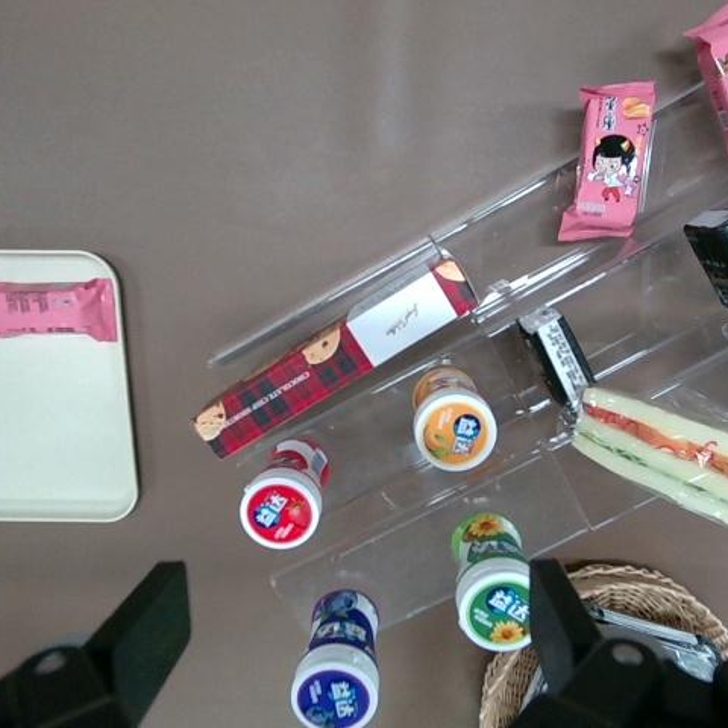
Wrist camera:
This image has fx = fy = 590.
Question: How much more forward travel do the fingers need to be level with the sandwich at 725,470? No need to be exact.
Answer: Around 181 mm

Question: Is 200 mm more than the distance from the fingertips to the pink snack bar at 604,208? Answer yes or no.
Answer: No

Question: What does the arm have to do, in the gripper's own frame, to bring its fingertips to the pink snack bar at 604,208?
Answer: Right: 168 mm; up: 136 mm; forward: 326 mm

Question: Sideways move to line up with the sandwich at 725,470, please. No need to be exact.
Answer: Right: 198 mm

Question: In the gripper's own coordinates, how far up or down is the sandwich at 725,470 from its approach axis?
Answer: Down: 32 mm

